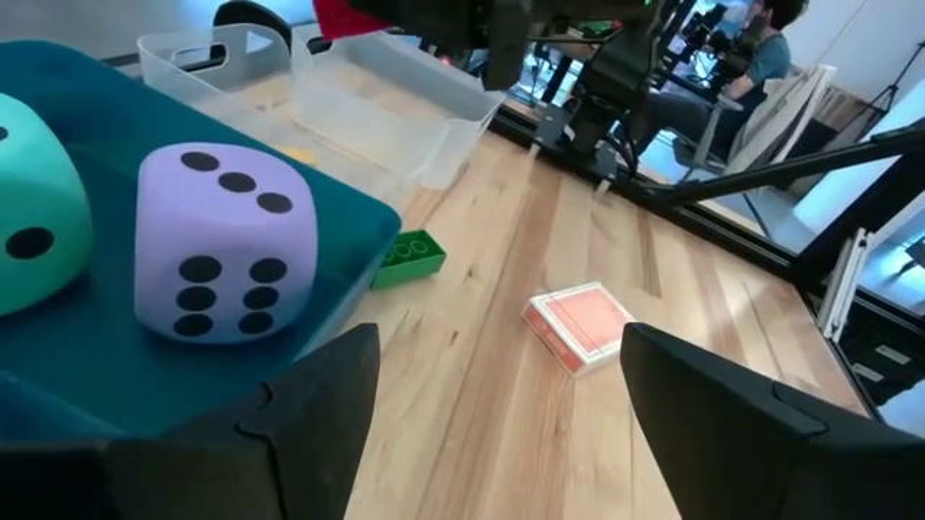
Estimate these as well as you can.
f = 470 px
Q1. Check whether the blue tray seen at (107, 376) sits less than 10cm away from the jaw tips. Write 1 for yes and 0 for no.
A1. 0

